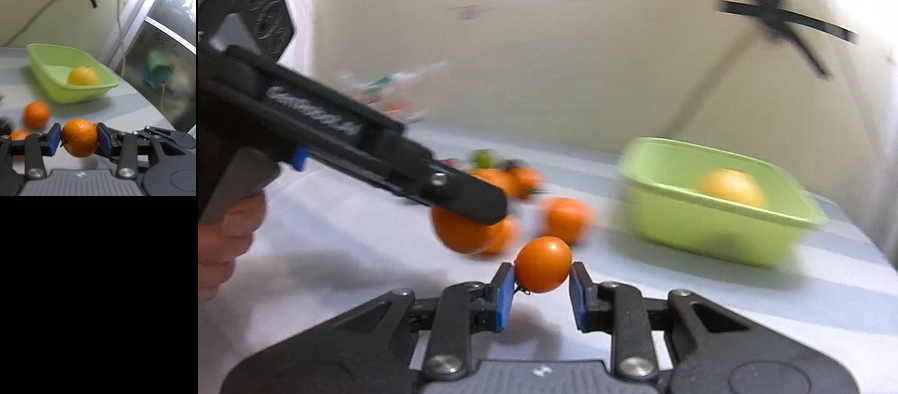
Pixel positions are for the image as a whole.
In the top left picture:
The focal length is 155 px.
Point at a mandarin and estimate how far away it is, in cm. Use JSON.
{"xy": [80, 137], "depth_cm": 12.2}
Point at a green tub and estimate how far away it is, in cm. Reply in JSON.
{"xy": [87, 91], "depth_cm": 28.5}
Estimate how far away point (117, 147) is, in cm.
9.8
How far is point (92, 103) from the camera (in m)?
0.332
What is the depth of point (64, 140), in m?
0.128
